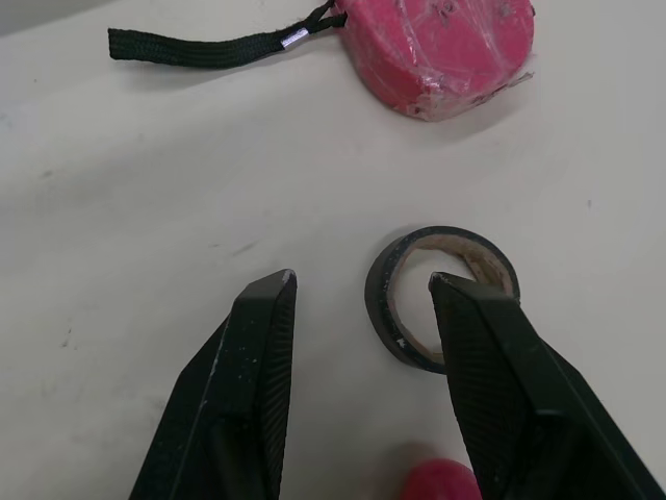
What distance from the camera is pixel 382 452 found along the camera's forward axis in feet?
0.343

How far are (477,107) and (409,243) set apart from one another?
0.187 ft

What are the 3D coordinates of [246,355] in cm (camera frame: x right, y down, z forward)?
(-1.4, 1.7, 6.6)

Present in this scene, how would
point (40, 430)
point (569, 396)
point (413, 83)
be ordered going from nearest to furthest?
point (569, 396)
point (40, 430)
point (413, 83)

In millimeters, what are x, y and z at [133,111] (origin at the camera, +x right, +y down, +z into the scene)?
(-54, -38, 110)

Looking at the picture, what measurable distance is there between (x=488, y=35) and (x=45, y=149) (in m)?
0.129

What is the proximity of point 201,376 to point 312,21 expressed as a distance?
0.349 feet

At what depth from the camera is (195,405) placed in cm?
6.2

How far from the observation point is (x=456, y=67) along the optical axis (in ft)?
0.387

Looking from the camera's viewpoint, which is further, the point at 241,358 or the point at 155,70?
the point at 155,70

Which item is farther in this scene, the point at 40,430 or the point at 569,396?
the point at 40,430

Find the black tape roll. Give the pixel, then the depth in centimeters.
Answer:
[387, 313], 10.6 centimeters

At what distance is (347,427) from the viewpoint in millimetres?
104

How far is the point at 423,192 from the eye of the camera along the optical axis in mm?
125

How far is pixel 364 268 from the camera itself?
0.116 meters

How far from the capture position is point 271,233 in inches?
4.43

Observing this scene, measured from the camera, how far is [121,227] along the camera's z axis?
105mm

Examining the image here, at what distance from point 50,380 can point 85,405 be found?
1.0 cm
